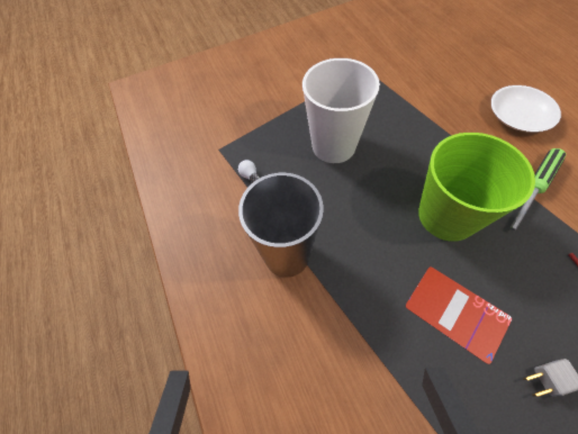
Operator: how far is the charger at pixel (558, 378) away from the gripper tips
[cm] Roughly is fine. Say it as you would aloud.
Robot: twenty-nine centimetres
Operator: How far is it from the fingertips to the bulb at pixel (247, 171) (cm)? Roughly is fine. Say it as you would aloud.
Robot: thirty-two centimetres
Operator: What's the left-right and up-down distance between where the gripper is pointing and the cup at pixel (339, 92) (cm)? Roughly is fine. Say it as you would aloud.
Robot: right by seven centimetres / up by eight centimetres
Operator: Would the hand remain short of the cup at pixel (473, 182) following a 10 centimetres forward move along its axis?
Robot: yes
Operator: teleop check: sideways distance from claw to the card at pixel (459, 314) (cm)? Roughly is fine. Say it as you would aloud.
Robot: right by seventeen centimetres
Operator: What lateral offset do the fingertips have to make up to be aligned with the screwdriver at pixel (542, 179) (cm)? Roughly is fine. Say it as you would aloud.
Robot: right by twenty-nine centimetres
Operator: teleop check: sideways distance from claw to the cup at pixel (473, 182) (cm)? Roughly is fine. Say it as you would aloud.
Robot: right by twenty-one centimetres
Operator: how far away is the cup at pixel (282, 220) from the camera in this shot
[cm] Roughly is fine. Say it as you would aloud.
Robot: thirty-eight centimetres
